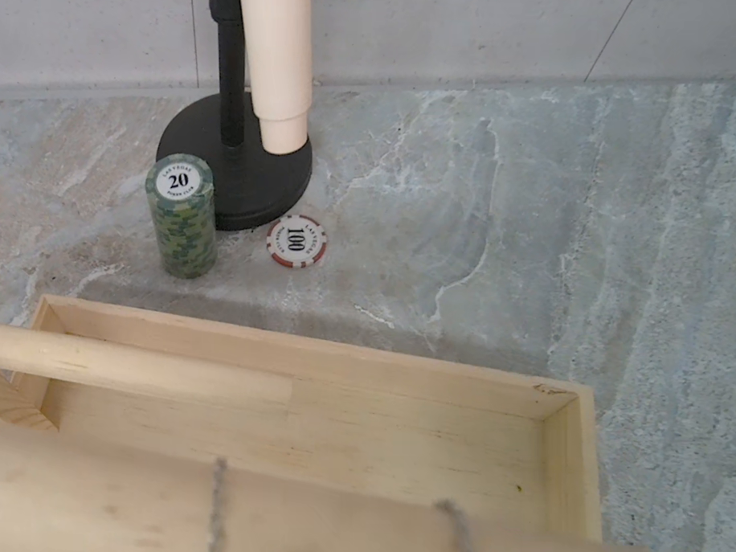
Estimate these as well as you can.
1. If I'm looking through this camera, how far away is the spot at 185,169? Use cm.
Roughly 31.4 cm
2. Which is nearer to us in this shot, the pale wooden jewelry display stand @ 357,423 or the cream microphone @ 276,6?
The cream microphone
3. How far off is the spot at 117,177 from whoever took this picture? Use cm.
Roughly 38.6 cm
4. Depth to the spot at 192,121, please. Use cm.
Roughly 40.4 cm
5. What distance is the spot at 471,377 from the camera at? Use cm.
Roughly 32.0 cm
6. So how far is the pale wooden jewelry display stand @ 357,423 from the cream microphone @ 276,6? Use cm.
Roughly 20.8 cm
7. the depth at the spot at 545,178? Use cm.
Roughly 44.8 cm
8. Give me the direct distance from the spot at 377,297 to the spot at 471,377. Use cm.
Roughly 8.1 cm
